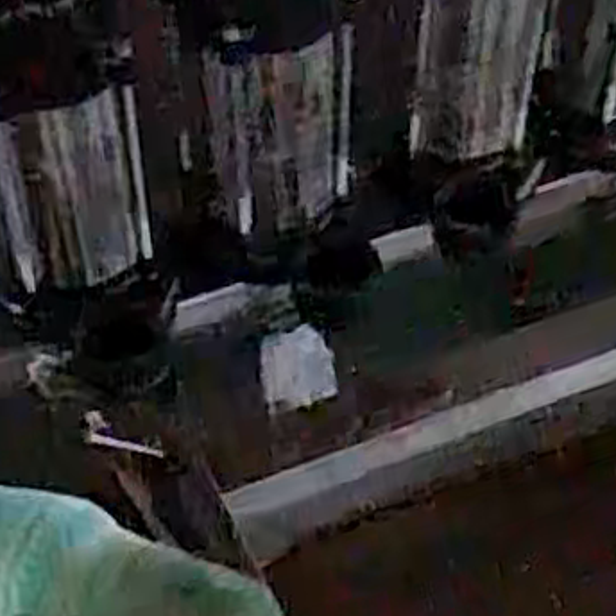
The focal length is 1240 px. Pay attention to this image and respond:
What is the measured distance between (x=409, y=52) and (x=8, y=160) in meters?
0.25

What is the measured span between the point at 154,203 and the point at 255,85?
9.4cm

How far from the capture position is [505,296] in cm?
90.0

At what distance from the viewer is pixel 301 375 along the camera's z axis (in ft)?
2.83

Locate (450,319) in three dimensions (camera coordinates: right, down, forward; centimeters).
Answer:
(10.3, 0.9, 88.9)

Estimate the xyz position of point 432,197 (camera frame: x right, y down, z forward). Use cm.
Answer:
(8.5, -7.5, 84.6)

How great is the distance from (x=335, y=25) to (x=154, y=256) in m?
0.18

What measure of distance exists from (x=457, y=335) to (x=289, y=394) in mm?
130

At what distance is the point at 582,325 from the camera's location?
0.80m

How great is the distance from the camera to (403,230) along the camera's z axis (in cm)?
85.1

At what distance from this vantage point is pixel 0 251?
758mm

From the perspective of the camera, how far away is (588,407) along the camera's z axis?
2.749ft

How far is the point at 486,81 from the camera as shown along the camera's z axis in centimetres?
81.3

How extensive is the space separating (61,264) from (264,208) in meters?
0.13

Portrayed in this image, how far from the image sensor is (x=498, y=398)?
77.8cm

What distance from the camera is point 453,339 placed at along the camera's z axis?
89.5 centimetres

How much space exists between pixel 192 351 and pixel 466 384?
0.607ft

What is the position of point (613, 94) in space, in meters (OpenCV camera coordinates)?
(0.210, -0.147, 0.851)
